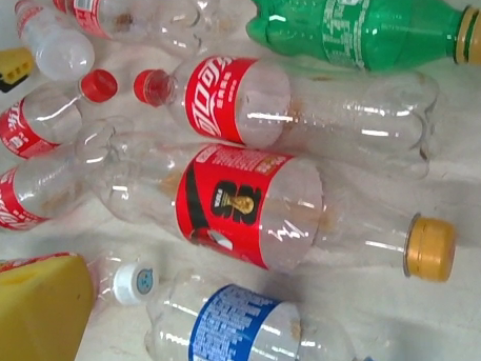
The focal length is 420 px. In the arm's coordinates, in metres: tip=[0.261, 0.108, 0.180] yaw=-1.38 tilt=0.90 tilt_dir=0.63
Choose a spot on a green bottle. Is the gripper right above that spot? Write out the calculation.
Green bottle: at (361, 19)
Where the gripper would land: (419, 267)
Error right in the picture ≈ -0.013 m
Error up in the picture ≈ 0.130 m
Picture right, in the arm's axes = (cos(yaw), sin(yaw)) = (cos(-1.38), sin(-1.38)) = (0.190, -0.982)
Picture up, in the arm's axes = (-sin(yaw), cos(yaw)) = (0.982, 0.190)
Move = error right × picture right + error up × picture up = -0.013 × (0.190, -0.982) + 0.130 × (0.982, 0.190) = (0.125, 0.037) m
Goal = tip + move = (0.261, 0.108) + (0.125, 0.037) = (0.386, 0.145) m
Length of the move = √(0.125² + 0.037²) = 0.130 m
Lined up (within 0.02 m)? 0.130 ≥ 0.02, so no
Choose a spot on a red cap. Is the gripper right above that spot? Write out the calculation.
Red cap: at (99, 82)
Where the gripper would land: (419, 267)
Error right in the picture ≈ -0.279 m
Error up in the picture ≈ 0.165 m
Picture right, in the arm's axes = (cos(yaw), sin(yaw)) = (cos(-1.38), sin(-1.38)) = (0.190, -0.982)
Picture up, in the arm's axes = (-sin(yaw), cos(yaw)) = (0.982, 0.190)
Move = error right × picture right + error up × picture up = -0.279 × (0.190, -0.982) + 0.165 × (0.982, 0.190) = (0.109, 0.305) m
Goal = tip + move = (0.261, 0.108) + (0.109, 0.305) = (0.370, 0.413) m
Length of the move = √(0.109² + 0.305²) = 0.324 m
Lined up (within 0.02 m)? 0.324 ≥ 0.02, so no
